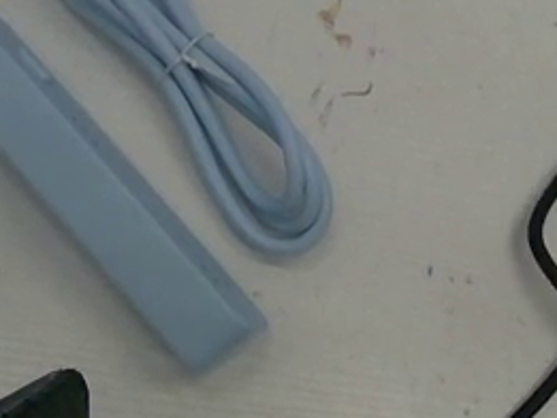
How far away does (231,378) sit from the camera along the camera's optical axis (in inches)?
13.15

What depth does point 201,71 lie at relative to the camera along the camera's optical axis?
361 millimetres

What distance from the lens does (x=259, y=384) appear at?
1.098 feet

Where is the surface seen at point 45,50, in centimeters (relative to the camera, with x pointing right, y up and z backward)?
(-9.8, 6.8, -37.2)

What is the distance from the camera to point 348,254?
35.9 cm

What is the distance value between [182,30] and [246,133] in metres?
0.051

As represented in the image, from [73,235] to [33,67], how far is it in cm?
7.4

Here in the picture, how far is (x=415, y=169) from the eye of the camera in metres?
0.378

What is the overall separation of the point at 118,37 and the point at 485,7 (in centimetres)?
18.1

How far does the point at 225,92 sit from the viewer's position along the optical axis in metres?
0.362

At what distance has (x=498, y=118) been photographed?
39.4 cm

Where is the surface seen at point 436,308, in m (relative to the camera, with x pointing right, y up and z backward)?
(0.069, -0.043, -0.356)

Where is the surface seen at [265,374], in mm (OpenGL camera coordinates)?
(-4, -67, -336)

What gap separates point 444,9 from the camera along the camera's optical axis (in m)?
0.411

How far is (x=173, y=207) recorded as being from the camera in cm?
35.5
